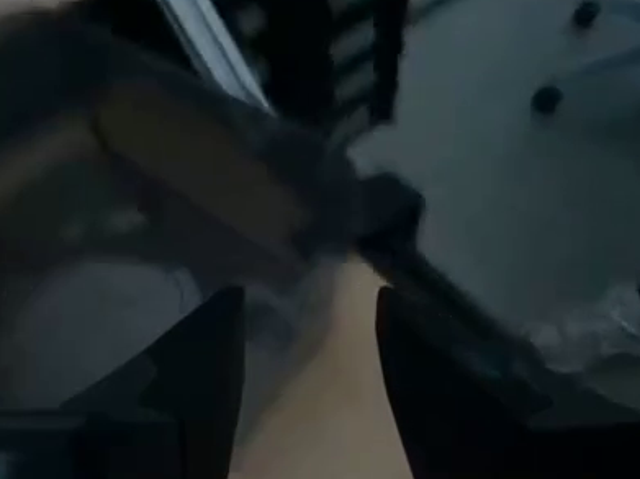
pixel 449,380 vs pixel 270,203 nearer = pixel 449,380
pixel 99,365 vs pixel 491,100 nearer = pixel 99,365
pixel 388,463 vs pixel 305,272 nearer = pixel 388,463
d(pixel 270,203, pixel 99,365) (mm) = 105
pixel 362,226 camera range (mm) = 241
pixel 305,272 → pixel 491,100 length (mm) = 1413
true distance pixel 388,463 to pixel 362,226 (mm) = 98
